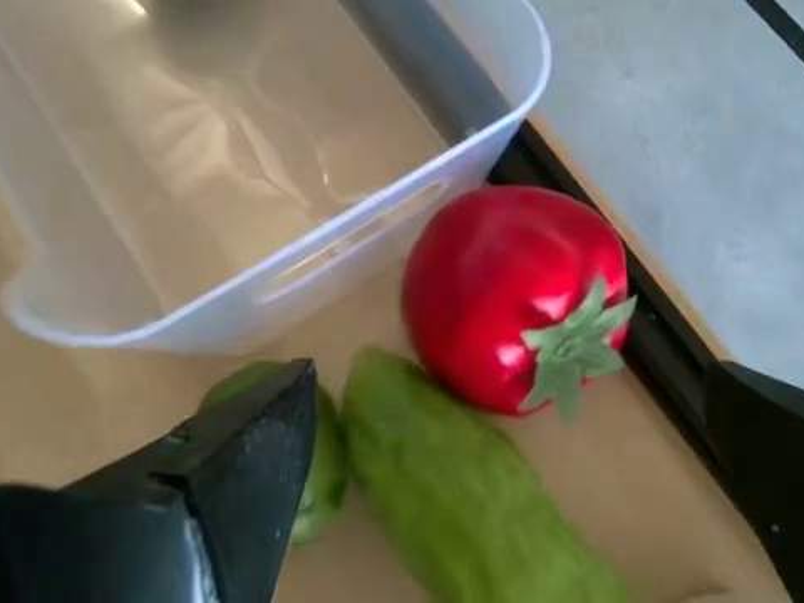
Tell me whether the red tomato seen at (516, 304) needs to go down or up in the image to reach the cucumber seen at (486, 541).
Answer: down
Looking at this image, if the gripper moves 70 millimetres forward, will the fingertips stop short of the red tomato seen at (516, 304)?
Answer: no
